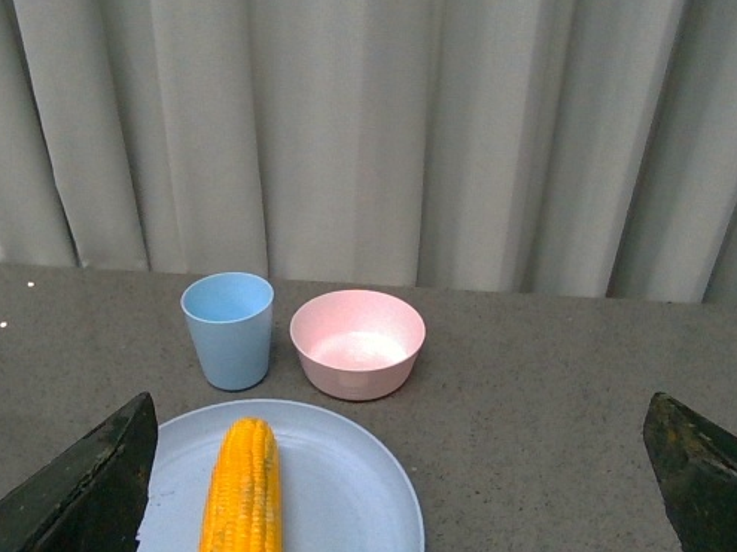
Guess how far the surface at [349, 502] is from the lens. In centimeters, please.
Approx. 40.7 centimeters
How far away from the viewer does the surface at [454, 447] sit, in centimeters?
Approx. 46.4 centimeters
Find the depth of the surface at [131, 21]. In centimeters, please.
Approx. 54.9 centimeters
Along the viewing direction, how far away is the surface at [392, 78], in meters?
Approx. 0.553 meters
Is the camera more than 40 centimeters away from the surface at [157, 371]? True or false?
True
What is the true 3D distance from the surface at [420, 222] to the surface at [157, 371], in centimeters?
Approx. 31.1 centimeters
